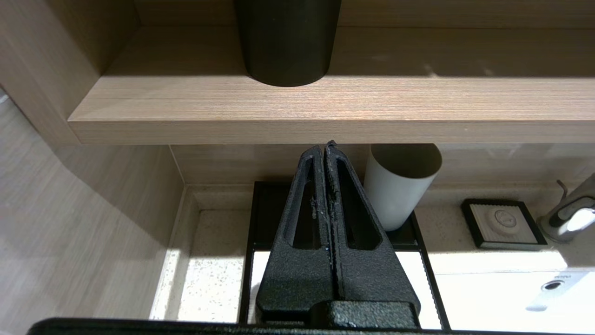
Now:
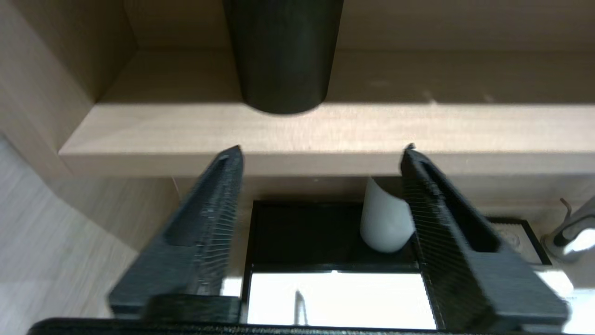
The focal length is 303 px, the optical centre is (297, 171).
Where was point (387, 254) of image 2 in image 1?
[388, 232]
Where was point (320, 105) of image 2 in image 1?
[323, 77]
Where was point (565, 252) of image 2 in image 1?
[560, 232]
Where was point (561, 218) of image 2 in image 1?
[557, 200]
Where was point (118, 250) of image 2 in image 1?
[123, 224]
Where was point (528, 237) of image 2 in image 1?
[524, 218]
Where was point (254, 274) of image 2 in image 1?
[255, 253]
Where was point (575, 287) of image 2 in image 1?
[569, 266]
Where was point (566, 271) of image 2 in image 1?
[561, 250]
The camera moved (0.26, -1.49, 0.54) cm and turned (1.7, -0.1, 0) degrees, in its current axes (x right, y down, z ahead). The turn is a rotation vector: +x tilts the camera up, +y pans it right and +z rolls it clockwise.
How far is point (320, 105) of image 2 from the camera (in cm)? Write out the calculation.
Same point in image 1: (323, 77)
Lens distortion: small
Corrected for the turn = (323, 77) rotated by (-1.7, 0.1, 0) degrees = (323, 87)
Shift in y = 87 − 105 = -18 px
Pixels from centre = 87 − 171 = -84 px
Depth = (focal length × move down − pixels from centre × move ahead) / shift = (303 × (-1.49) − (-84) × 0.54) / (-18) = (-451.47 − (-45.36)) / (-18) = -406.11 / (-18) = 22.6 cm
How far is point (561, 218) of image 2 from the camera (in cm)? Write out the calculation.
Same point in image 1: (557, 200)
Lens distortion: small
Corrected for the turn = (557, 200) rotated by (-1.7, 0.1, 0) degrees = (559, 209)
Shift in y = 209 − 218 = -9 px, too small to triangulate
Depth ≈ 46.7 cm
